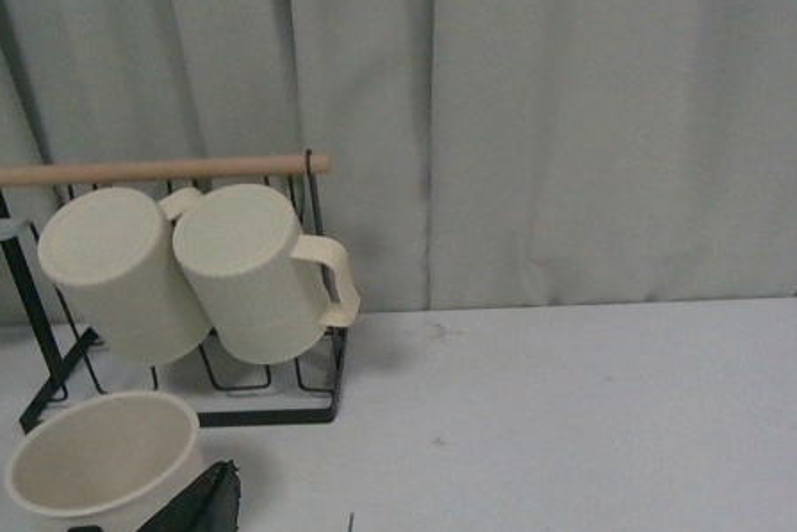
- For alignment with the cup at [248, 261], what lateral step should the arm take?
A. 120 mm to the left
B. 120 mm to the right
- A. 120 mm to the left
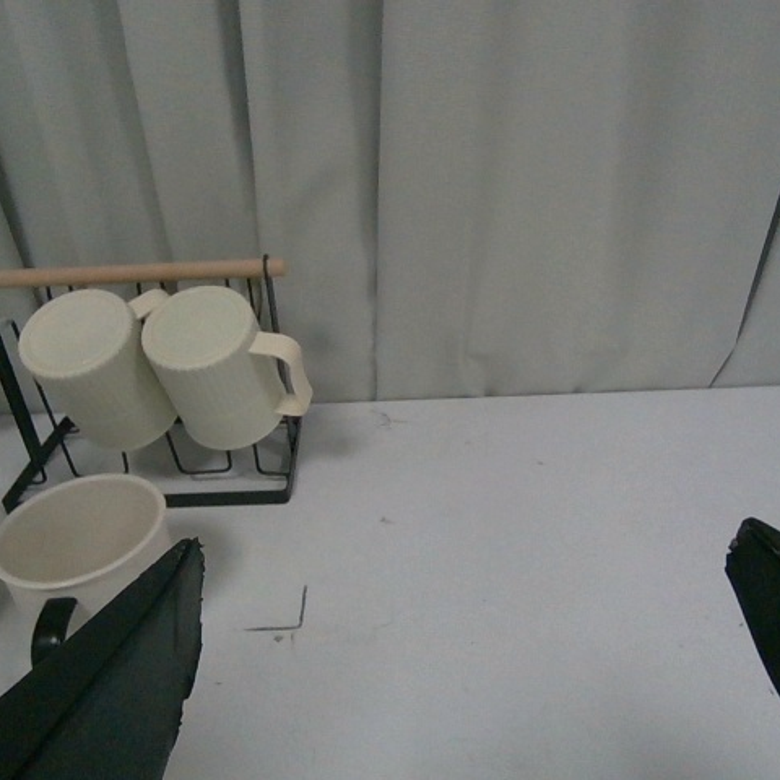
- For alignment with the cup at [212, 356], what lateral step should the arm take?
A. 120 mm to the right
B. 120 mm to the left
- B. 120 mm to the left
